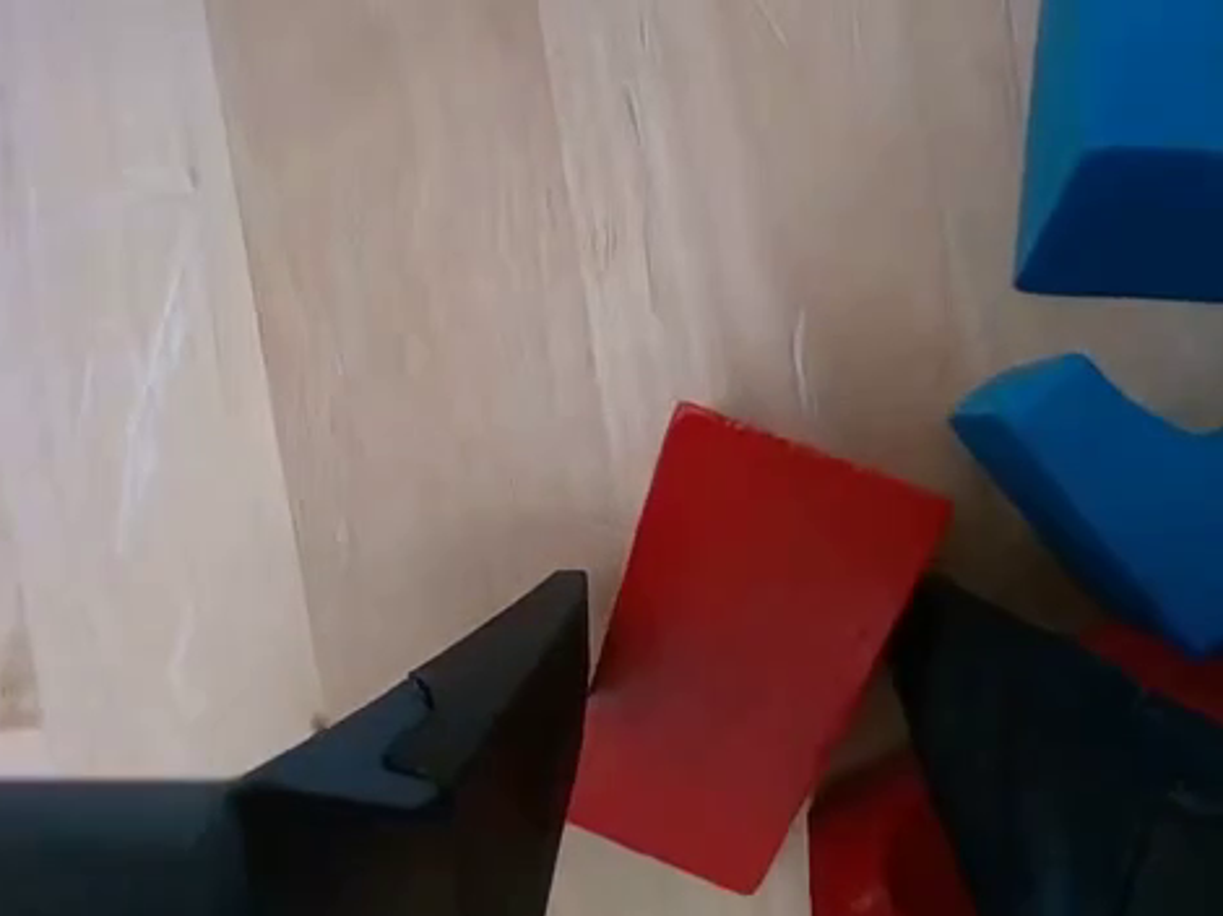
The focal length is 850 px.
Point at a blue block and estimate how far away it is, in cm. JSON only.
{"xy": [1221, 134], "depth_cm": 7.7}
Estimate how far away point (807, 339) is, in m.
0.107
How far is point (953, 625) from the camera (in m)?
0.091
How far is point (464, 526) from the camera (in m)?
0.115
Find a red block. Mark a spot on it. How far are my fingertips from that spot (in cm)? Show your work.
Where the fingertips would meet: at (748, 625), depth ≈ 11.0 cm
Red block: at (787, 542), depth ≈ 9.4 cm
Ahead = object depth - fingertip depth = 9.4 - 11.0 = -1.6 cm
Right of the fingertips ≈ 0.3 cm
Down from the fingertips ≈ -1.2 cm
Distance = √(ahead² + right² + down²) = √((-1.6)² + 0.3² + (-1.2)²) = 2.0 cm
